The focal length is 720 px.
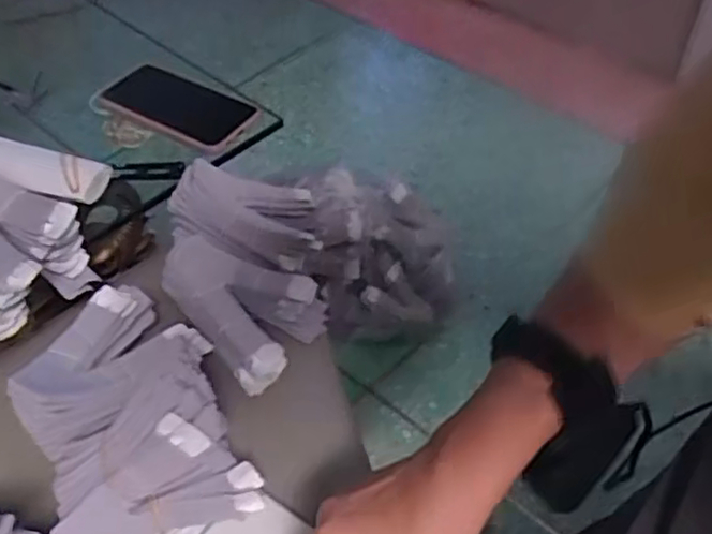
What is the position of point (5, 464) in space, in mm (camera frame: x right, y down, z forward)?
(-260, 147, 521)

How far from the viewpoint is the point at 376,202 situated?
104.0 cm

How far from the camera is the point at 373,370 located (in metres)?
1.104

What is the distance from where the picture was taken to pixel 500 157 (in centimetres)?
150.2

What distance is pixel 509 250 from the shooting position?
1266mm

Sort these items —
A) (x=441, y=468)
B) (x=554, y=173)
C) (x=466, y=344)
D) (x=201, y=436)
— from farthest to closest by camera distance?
(x=554, y=173) > (x=466, y=344) > (x=201, y=436) > (x=441, y=468)

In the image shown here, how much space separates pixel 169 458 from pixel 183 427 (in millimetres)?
27

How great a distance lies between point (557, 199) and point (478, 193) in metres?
0.145

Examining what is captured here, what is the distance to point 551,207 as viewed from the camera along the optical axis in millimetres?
1368

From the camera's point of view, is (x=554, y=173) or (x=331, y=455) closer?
(x=331, y=455)

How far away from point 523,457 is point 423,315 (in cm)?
66.8

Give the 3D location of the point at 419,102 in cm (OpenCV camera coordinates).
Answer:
(14.4, -37.2, 163.8)

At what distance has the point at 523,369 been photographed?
0.385 meters

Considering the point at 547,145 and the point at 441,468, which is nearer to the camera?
the point at 441,468

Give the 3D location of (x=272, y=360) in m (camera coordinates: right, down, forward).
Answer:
(-0.062, 0.070, 0.537)

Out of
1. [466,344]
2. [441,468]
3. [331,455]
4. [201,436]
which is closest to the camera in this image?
[441,468]

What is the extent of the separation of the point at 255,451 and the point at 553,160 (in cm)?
113.6

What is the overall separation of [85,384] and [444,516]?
259 mm

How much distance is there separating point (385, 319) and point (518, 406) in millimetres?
635

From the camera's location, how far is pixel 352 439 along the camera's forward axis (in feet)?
1.787

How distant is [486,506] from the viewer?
0.370 meters

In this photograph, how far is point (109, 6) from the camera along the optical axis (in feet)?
8.397

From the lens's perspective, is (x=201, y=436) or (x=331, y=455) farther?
(x=331, y=455)
